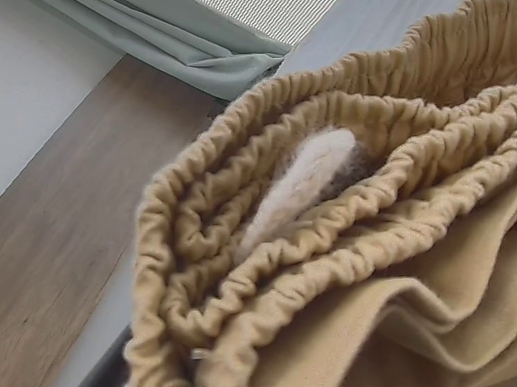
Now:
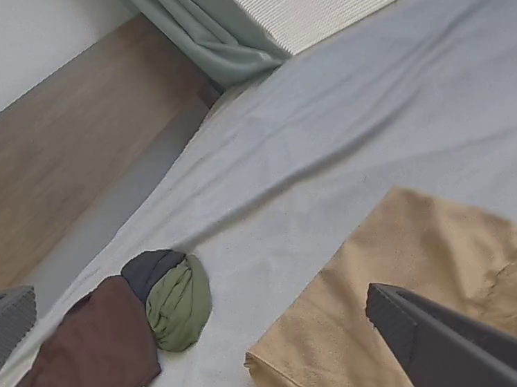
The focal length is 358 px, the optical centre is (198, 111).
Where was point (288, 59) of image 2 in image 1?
[288, 52]
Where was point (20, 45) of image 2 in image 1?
[13, 119]
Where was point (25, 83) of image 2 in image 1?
[25, 155]
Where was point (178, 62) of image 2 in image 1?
[180, 92]
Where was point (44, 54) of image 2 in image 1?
[39, 122]
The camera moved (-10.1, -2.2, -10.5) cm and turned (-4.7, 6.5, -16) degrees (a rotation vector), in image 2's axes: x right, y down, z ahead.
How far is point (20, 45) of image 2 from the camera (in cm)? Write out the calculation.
Match in image 1: (13, 119)
Lens distortion: too large to triangulate
Estimated depth: about 110.9 cm
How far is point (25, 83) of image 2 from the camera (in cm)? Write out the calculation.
Match in image 1: (25, 155)
Lens distortion: too large to triangulate
Estimated depth: about 107.7 cm
